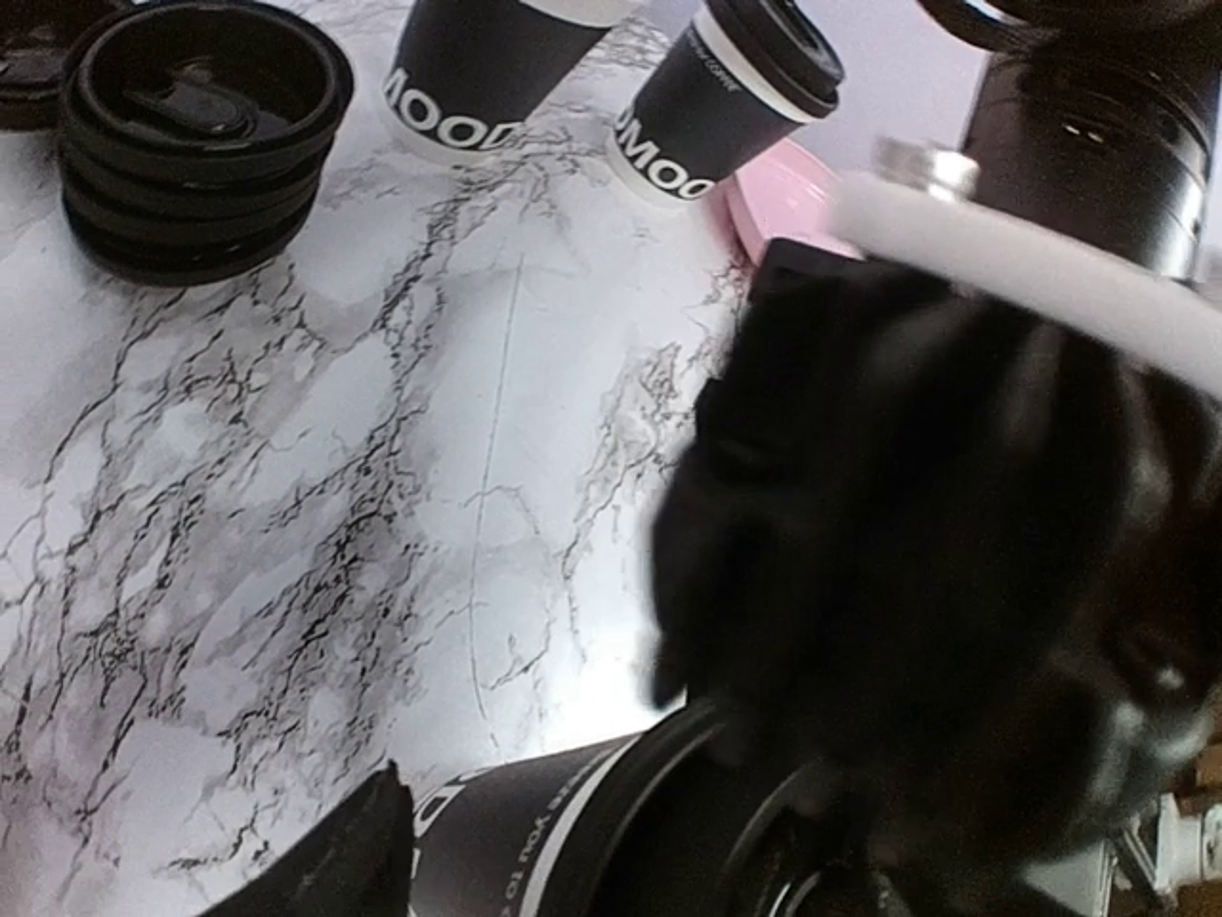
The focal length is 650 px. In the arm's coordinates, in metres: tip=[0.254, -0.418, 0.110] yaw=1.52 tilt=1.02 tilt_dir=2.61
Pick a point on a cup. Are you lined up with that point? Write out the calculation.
Cup: pixel (753, 71)
Spot straight below the gripper: (419, 774)
Gap right in the image: about 0.078 m
Gap up in the image: about 0.278 m
Image right, in the arm's axes = (cos(yaw), sin(yaw)) = (cos(1.52), sin(1.52)) = (0.051, 0.999)
Image up, in the arm's axes = (-sin(yaw), cos(yaw)) = (-0.999, 0.051)
Move = gap right * image right + gap up * image up = 0.078 * (0.051, 0.999) + 0.278 * (-0.999, 0.051) = (-0.274, 0.092) m
Target = tip + move = (0.254, -0.418) + (-0.274, 0.092) = (-0.020, -0.326) m
Length of the move = sqrt((-0.274)^2 + 0.092^2) = 0.289 m
Lined up (within 0.02 m)? 0.289 >= 0.02, so no
